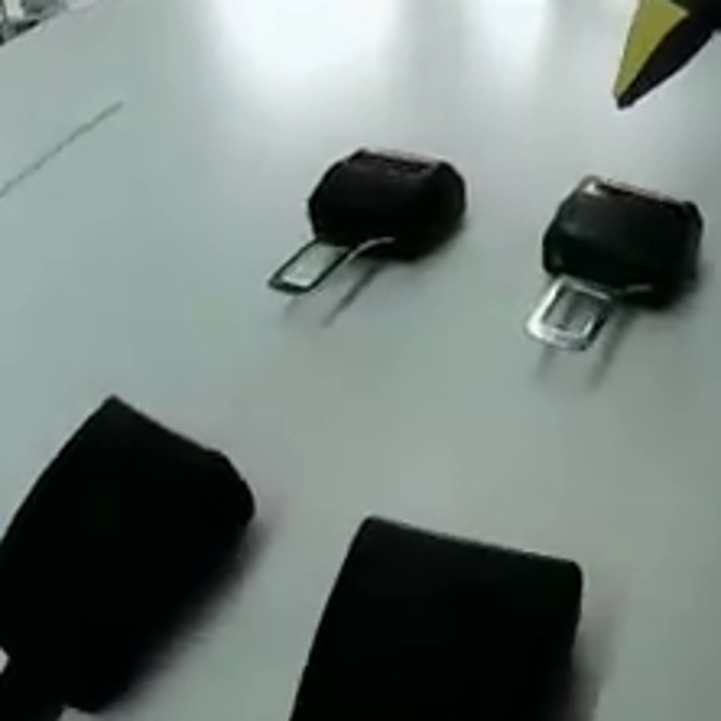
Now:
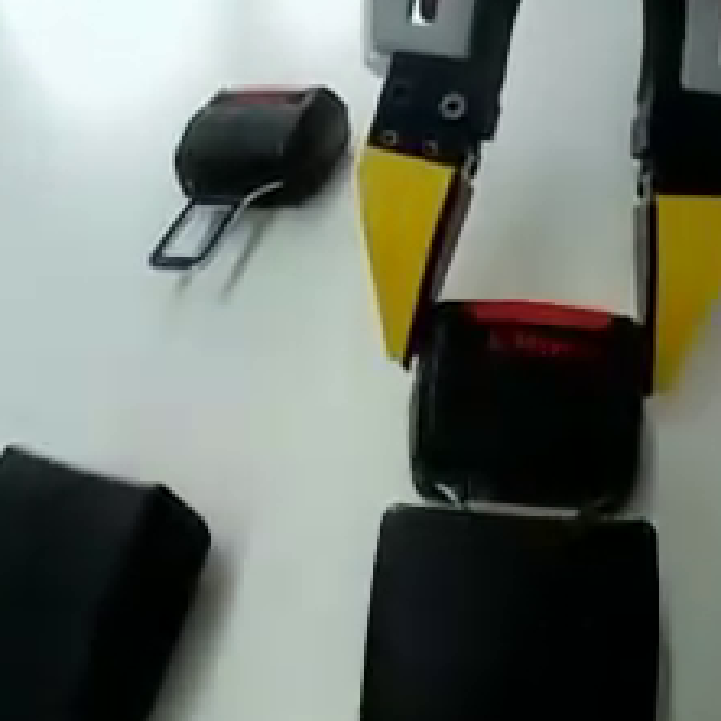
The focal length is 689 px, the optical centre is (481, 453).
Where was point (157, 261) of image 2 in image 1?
[274, 283]
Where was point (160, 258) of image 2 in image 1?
[278, 281]
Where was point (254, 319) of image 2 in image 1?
[344, 347]
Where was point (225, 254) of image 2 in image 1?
[334, 289]
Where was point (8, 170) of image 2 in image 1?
[172, 175]
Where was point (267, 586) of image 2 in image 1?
[290, 559]
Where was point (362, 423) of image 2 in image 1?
[406, 449]
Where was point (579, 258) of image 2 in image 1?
[635, 347]
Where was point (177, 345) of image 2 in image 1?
[275, 354]
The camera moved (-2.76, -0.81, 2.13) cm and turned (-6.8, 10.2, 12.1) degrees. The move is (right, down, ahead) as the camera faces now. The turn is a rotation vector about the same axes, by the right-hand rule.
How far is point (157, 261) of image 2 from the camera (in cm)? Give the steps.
Same point in image 1: (274, 283)
Lens distortion: too large to triangulate
Depth by eye ≈ 18.6 cm
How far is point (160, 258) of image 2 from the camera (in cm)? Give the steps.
Same point in image 1: (278, 281)
Lens distortion: too large to triangulate
Depth by eye ≈ 18.6 cm
